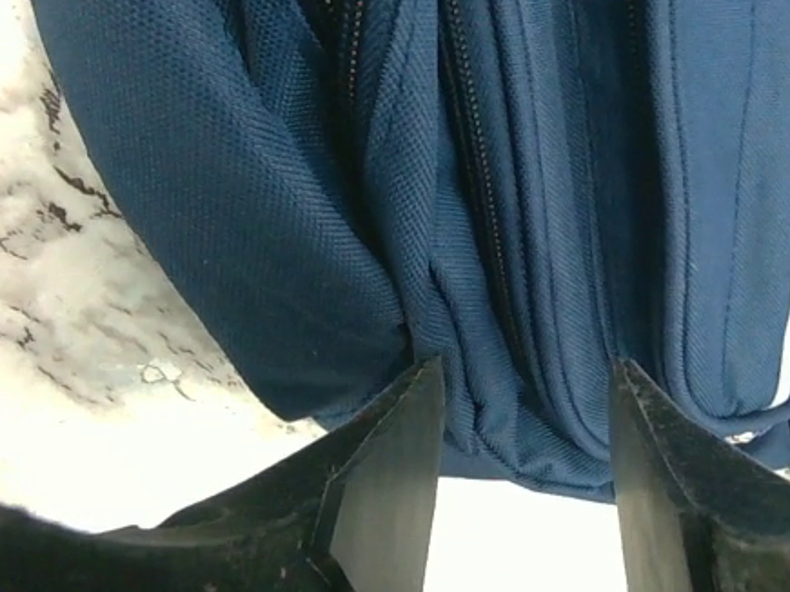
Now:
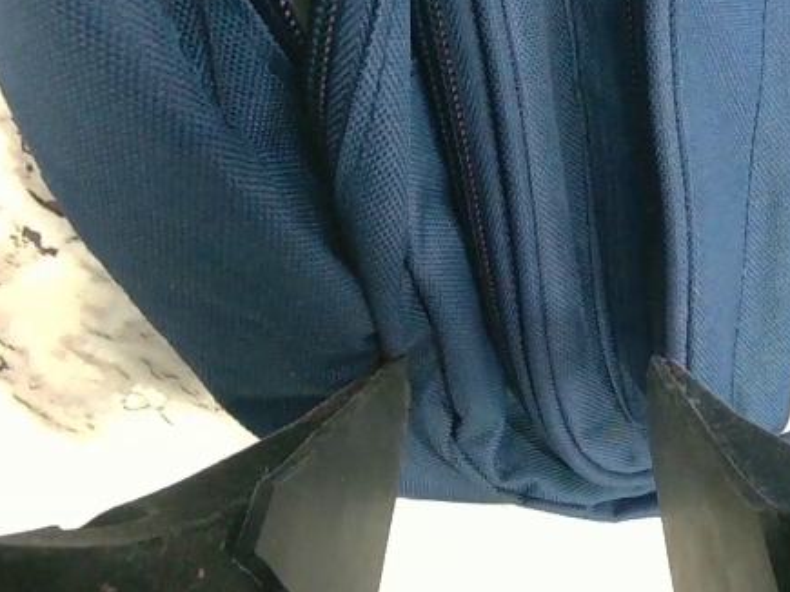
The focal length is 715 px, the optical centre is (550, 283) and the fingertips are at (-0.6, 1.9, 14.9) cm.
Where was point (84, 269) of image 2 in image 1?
[106, 245]
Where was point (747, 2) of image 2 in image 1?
out of view
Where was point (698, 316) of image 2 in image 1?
[694, 290]
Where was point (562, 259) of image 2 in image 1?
[568, 236]
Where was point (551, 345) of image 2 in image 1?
[558, 320]
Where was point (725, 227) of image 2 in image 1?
[718, 206]
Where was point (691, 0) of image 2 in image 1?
out of view
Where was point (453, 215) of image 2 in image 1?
[461, 193]
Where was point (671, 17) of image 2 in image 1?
[670, 5]
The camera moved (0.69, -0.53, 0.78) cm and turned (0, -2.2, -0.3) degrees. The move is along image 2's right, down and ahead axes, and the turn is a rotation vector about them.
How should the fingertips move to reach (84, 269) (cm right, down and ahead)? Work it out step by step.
In image 1: (106, 245)
Lens distortion: small
With the camera's turn undone = (106, 245) rotated by (0, 2.2, 0.3) degrees = (143, 244)
Disparity in x = 143 − 84 = 59 px
Pixels from centre = 143 − 550 = -407 px
Depth = (focal length × move right − pixels from centre × move ahead) / disparity = (715 × 0.69 − (-407) × 0.78) / 59 = (493.35 − (-317.46)) / 59 = 810.81 / 59 = 13.7 cm
Right of the camera ≈ -9.1 cm
Down from the camera ≈ -0.3 cm
Offset = (right, down, depth) − fingertips = (-9.1, -0.3, 13.7) − (-0.6, 1.9, 14.9) = (-8.5, -2.2, -1.2) cm
Is that point where the fingertips would close? no
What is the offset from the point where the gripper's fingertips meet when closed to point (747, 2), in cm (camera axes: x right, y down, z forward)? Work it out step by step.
In image 1: out of view, so can't triangulate
Depth by eye ≈ 13.9 cm
Right of the camera = (x − centre x) × depth / focal length = (747 − 550) × 13.9 / 715 = 3.8 cm
Down from the camera = (y − centre y) × depth / focal length = (2 − 283) × 13.9 / 715 = -5.5 cm
Offset = (right, down, depth) − fingertips = (3.8, -5.5, 13.9) − (-0.6, 1.9, 14.9) = (4.4, -7.4, -1.0) cm
Is that point where the fingertips would close? no
